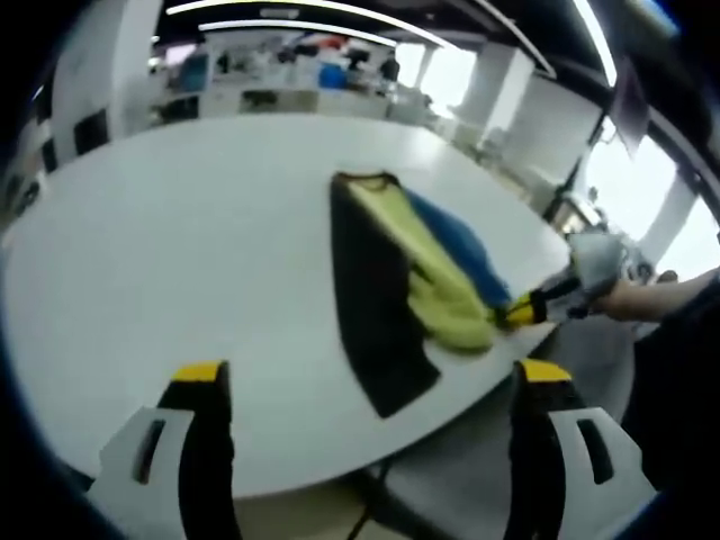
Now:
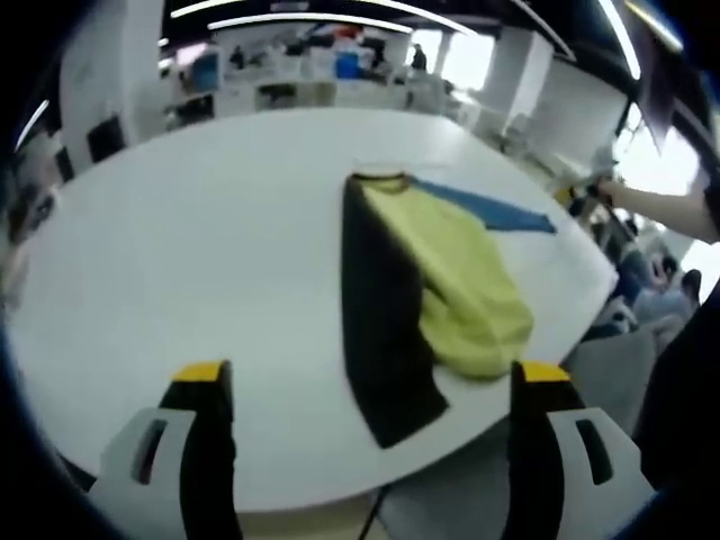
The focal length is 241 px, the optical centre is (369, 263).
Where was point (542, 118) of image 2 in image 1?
[519, 132]
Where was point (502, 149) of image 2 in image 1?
[478, 160]
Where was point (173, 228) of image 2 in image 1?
[166, 214]
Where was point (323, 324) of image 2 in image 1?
[317, 301]
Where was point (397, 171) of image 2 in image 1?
[380, 171]
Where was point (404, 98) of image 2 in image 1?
[384, 109]
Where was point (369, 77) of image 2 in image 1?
[351, 87]
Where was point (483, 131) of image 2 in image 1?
[460, 142]
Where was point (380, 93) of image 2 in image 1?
[361, 104]
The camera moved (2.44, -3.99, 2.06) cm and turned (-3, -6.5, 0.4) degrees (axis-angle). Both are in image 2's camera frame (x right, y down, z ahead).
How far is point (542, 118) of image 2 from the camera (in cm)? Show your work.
Match in image 1: (519, 132)
Lens distortion: too large to triangulate
Estimated depth ≈ 317.2 cm
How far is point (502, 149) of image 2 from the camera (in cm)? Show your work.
Match in image 1: (478, 160)
Lens distortion: too large to triangulate
Estimated depth ≈ 303.6 cm
